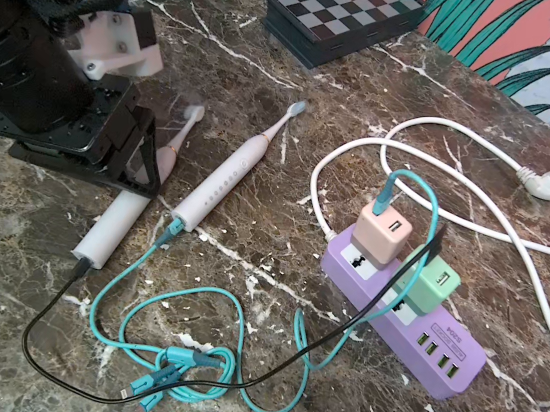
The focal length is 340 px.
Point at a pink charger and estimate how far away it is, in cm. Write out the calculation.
Pixel: (382, 234)
Opposite edges: (359, 214), (400, 251)
Size in the image = sqrt((400 - 359)**2 + (251 - 214)**2) = 55 px
Physical size ~ 4.3 cm
Distance from the camera = focal length * physical size / size in the image = 340 * 4.3 / 55 = 26.6 cm
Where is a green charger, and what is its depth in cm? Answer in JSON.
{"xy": [431, 285], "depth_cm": 25.3}
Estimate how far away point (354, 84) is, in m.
0.479
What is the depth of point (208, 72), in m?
0.443
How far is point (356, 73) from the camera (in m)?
0.488
